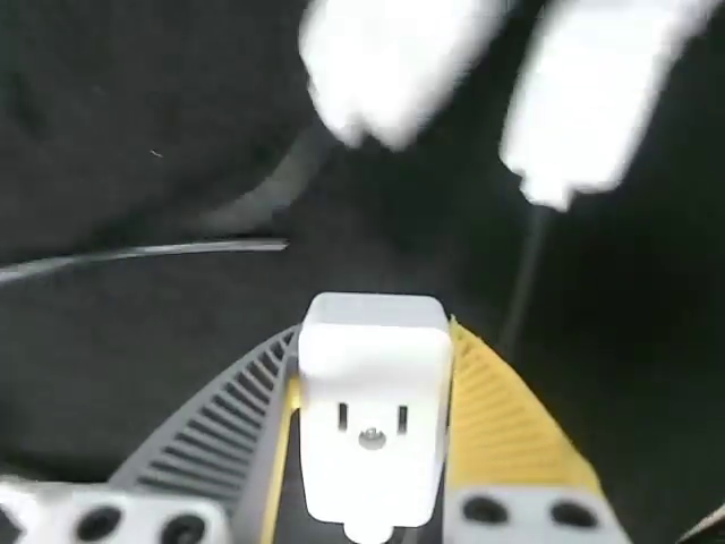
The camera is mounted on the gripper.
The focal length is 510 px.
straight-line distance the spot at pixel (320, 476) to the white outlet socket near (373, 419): 0.8 in
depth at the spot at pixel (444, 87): 6.5 in
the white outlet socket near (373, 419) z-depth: 4.8 in
